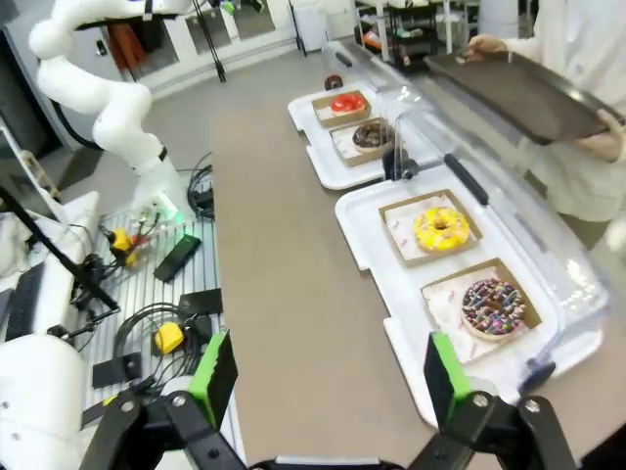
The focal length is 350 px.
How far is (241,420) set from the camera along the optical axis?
45.6 centimetres

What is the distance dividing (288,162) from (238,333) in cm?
44.7

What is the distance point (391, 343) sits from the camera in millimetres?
469

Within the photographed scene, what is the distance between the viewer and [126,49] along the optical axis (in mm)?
3103

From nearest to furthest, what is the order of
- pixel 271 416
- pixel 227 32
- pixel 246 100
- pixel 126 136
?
pixel 271 416 < pixel 126 136 < pixel 246 100 < pixel 227 32

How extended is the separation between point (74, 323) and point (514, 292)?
3.502ft

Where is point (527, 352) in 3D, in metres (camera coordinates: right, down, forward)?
(0.289, 0.148, 0.402)

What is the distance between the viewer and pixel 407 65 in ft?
9.561

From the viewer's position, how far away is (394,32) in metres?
2.656

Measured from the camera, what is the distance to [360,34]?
126.20 inches

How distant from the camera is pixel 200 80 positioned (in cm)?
371.1

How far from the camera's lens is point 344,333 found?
0.516m

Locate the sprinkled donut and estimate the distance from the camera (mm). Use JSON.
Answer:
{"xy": [491, 306], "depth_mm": 443}

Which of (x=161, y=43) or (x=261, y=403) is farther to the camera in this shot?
(x=161, y=43)

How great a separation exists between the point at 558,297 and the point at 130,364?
81.1 cm

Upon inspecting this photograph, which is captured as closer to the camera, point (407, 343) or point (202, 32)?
point (407, 343)

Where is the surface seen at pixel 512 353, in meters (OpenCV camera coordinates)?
(0.267, 0.150, 0.408)

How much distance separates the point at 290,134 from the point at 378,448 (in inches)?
30.50
